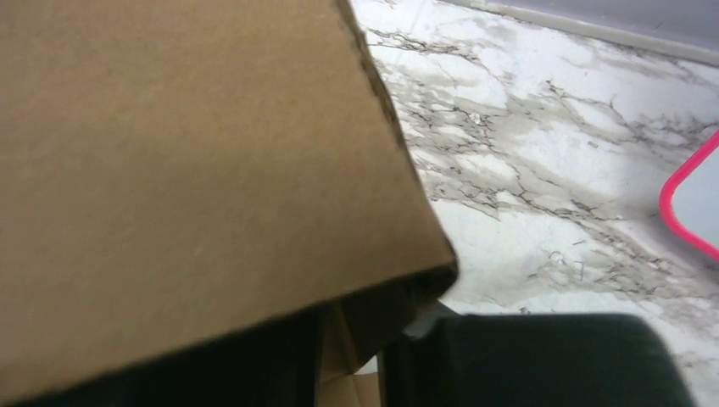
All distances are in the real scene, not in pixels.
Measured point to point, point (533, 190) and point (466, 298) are 96 mm apart.
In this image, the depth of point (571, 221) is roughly 244 mm.
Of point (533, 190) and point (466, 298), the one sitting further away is point (533, 190).
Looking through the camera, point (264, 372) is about 57 mm away.
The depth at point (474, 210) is 245 mm.
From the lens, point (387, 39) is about 331 mm away.
